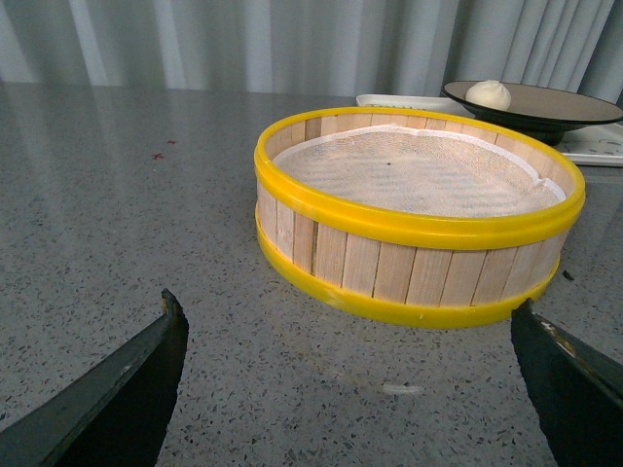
With respect to the gripper, is the yellow-rimmed wooden steamer basket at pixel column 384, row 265 located on the left or on the right?
right

Tell me whether the jaws would still fall short of the yellow-rimmed wooden steamer basket once pushed 10 centimeters along their axis. Answer yes or no.
No

